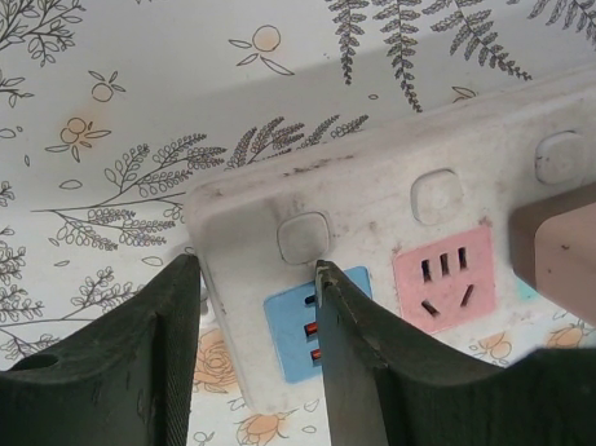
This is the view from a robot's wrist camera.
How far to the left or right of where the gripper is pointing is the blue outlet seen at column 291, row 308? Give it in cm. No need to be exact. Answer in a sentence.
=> Compared with the fingertips, the blue outlet seen at column 291, row 308 sits off to the side by 1 cm right.
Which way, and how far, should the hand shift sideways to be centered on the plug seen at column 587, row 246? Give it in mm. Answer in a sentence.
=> The side offset from the fingertips to the plug seen at column 587, row 246 works out to 87 mm right.
